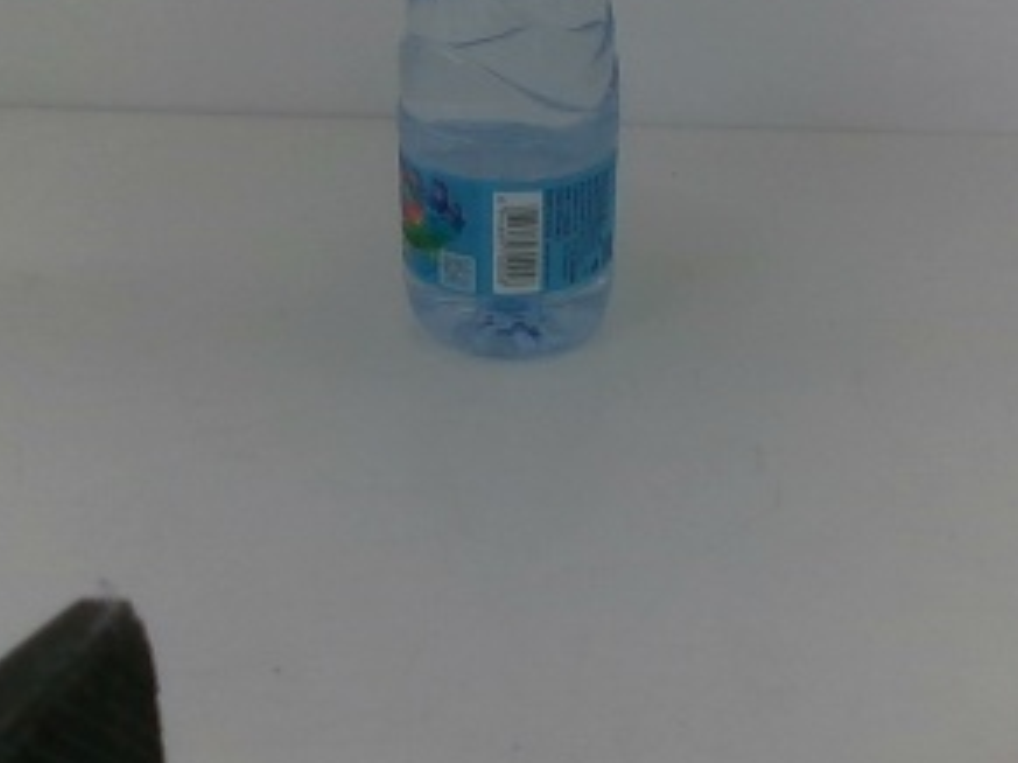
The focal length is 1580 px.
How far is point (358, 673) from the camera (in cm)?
35.7
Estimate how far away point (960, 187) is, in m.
0.601
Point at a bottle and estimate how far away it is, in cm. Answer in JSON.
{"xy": [509, 99], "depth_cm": 44.3}
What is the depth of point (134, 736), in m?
0.112
